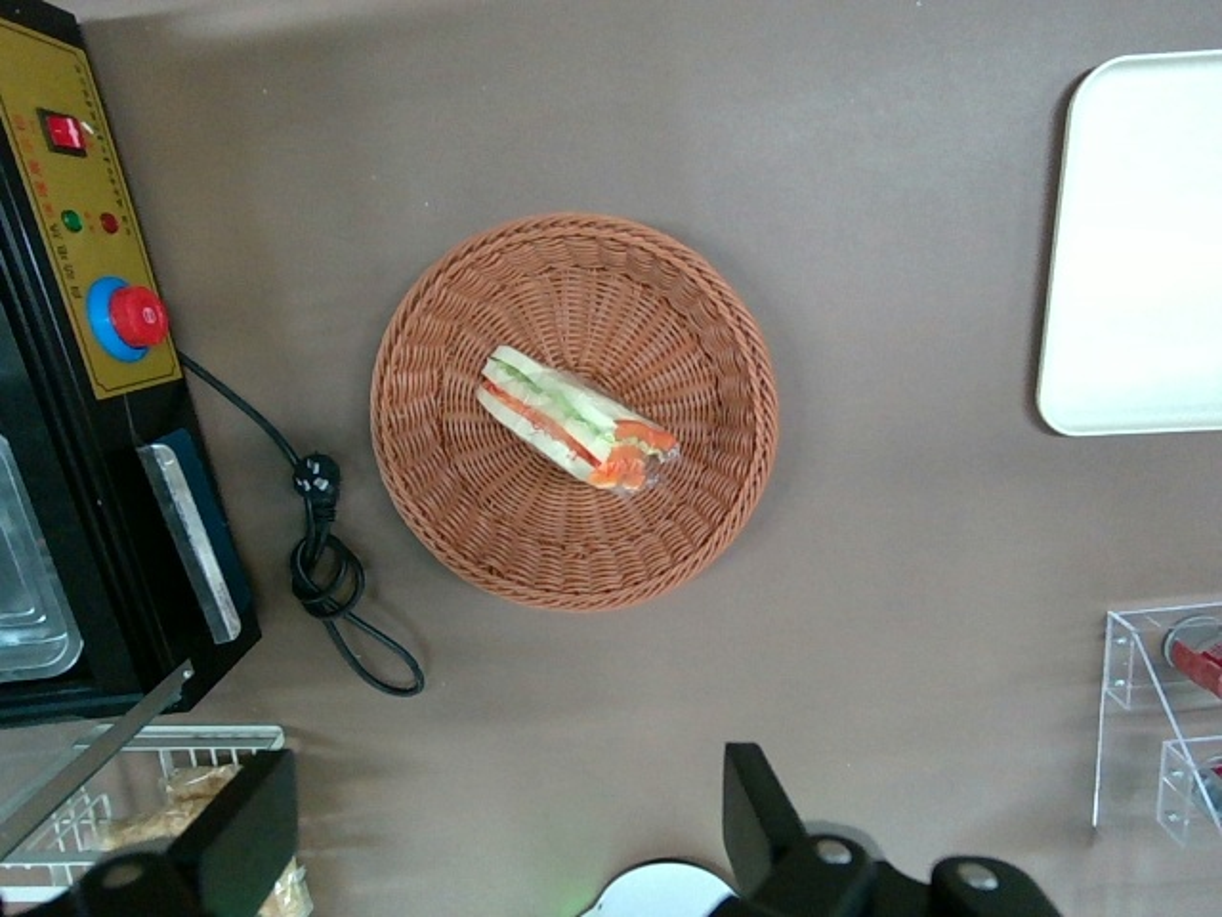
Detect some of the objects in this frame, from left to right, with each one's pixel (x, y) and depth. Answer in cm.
clear plastic container: [39, 633], 48.2 cm
white wire basket: [65, 847], 68.2 cm
black yellow electric oven: [119, 562], 46.9 cm
bread in plastic bag: [189, 791], 65.7 cm
black power cord: [327, 579], 62.5 cm
wrapped sandwich: [589, 434], 46.6 cm
brown wicker basket: [627, 306], 55.1 cm
white tray: [1133, 329], 55.8 cm
clear acrylic holder: [1159, 730], 65.1 cm

